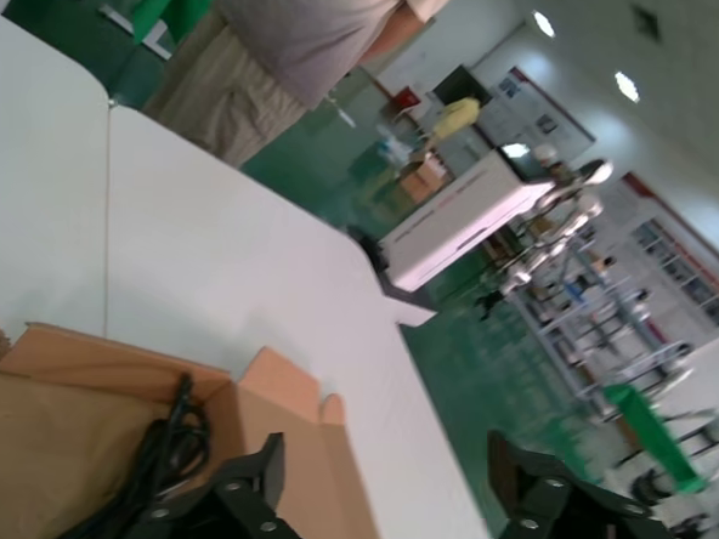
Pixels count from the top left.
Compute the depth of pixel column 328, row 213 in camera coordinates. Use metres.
Its depth is about 2.997 metres.
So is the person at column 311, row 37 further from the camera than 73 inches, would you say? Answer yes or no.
No.
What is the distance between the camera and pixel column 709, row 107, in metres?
Around 3.967 metres.
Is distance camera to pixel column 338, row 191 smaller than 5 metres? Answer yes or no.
Yes.
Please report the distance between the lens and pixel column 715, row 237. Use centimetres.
Close to 421.7 centimetres.
